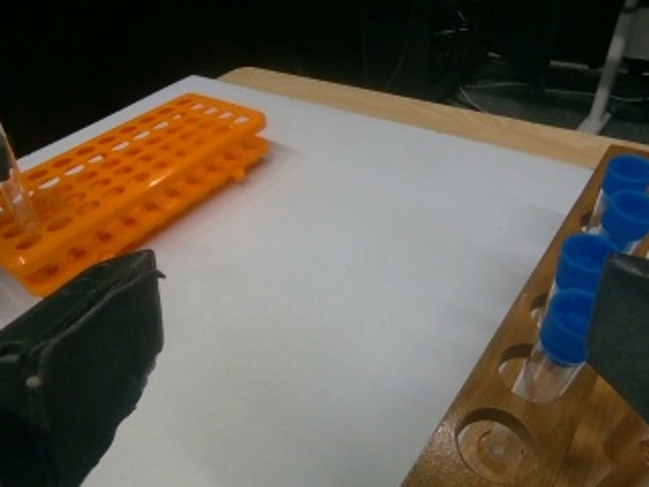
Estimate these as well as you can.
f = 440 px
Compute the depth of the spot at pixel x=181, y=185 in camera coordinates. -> Approx. 0.382 metres
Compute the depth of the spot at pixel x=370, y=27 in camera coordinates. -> Approx. 1.497 metres
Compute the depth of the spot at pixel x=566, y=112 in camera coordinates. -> Approx. 1.667 metres
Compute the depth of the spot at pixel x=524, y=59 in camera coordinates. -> Approx. 1.677 metres
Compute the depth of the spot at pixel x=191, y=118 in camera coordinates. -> Approx. 0.429 metres
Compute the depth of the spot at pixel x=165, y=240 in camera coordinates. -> Approx. 0.366 metres
